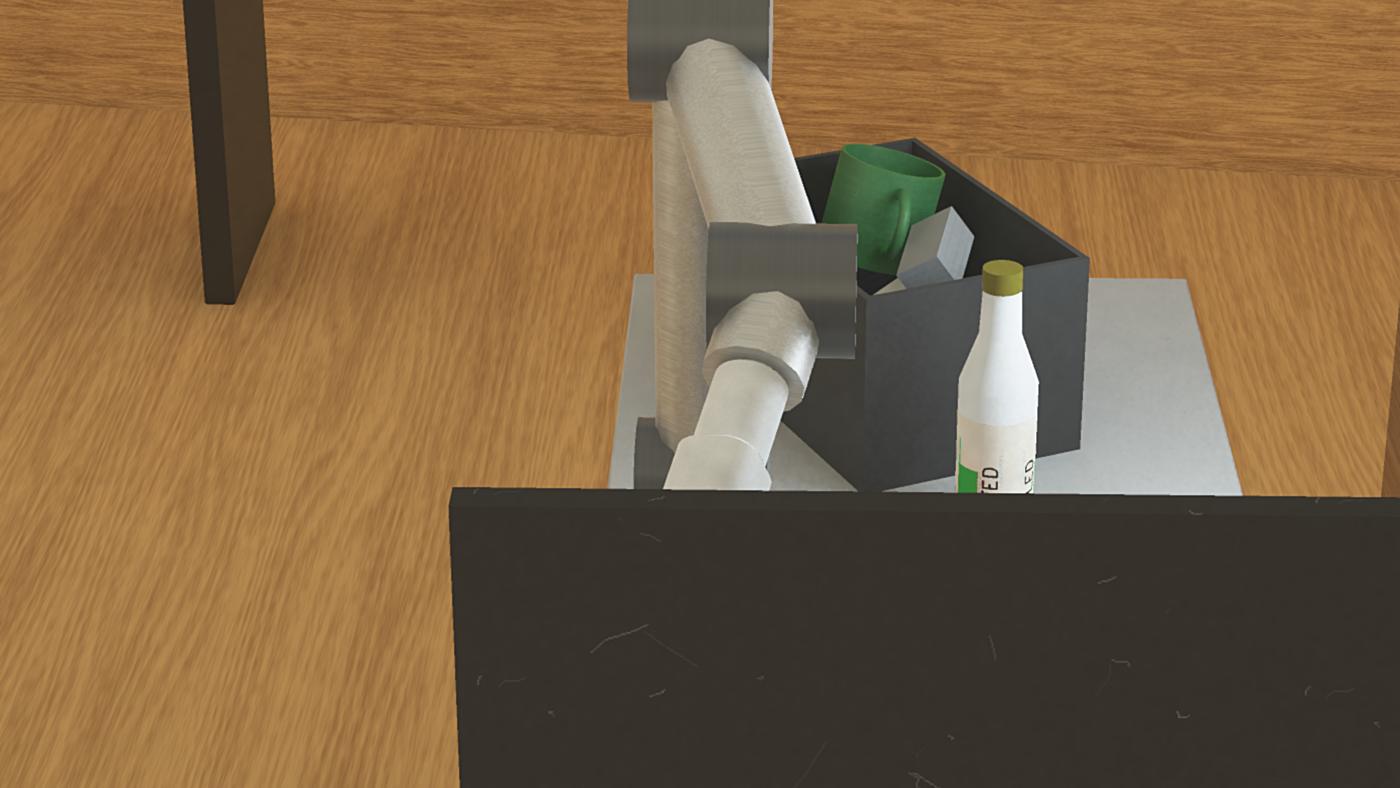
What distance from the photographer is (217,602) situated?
4.207 m

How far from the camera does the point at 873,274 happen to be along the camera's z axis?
2.899 metres

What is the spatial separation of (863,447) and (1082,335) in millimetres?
206

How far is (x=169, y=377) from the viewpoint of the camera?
4831 mm

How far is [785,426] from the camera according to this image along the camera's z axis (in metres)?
2.734

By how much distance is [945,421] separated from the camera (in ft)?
8.609

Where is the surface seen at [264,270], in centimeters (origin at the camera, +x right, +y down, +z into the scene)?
(-68.9, -19.6, 519.5)

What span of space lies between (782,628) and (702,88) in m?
0.566

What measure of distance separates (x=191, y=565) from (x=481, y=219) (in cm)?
124.1

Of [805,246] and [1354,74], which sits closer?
[805,246]

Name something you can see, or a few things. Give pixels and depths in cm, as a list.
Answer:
- mug (882, 200): 271.3 cm

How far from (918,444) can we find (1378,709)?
3.553 feet

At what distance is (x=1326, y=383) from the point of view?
4798 mm

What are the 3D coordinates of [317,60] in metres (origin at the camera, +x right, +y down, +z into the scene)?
(-0.672, -0.586, 5.767)

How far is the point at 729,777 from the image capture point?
1582 mm

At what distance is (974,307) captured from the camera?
2592 millimetres

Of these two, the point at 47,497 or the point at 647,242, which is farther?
the point at 647,242

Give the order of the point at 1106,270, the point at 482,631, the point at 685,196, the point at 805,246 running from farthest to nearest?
the point at 1106,270 > the point at 685,196 > the point at 805,246 > the point at 482,631
